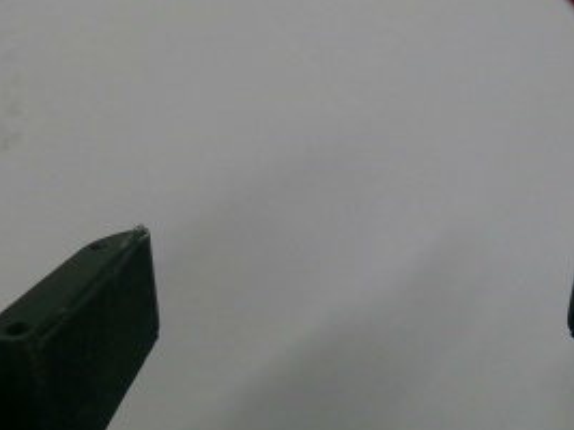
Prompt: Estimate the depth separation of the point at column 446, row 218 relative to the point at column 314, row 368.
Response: Approximately 22 mm.

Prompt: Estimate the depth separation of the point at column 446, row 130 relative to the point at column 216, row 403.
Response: Approximately 46 mm.

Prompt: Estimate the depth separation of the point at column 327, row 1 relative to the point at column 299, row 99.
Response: Approximately 40 mm.

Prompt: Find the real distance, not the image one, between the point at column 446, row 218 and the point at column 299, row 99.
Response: Approximately 85 mm.

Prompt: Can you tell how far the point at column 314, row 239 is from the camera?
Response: Approximately 165 mm.

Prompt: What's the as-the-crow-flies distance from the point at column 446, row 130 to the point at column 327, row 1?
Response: Approximately 110 mm.

